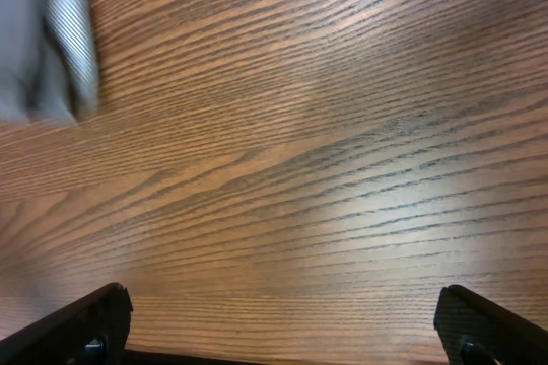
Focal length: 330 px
How far do the fingertips need to slide left or right to match up with the shorts seen at x=22, y=56?
a. 0.179 metres to the right
b. 0.179 metres to the left
Answer: b
Gripper-frame vertical error to the shorts seen at x=22, y=56?
a. 0.056 metres down
b. 0.056 metres up
Answer: b
By how much should the gripper move forward to bring its tips level with the shorts seen at x=22, y=56?
a. 0.279 metres
b. 0.165 metres
Answer: b
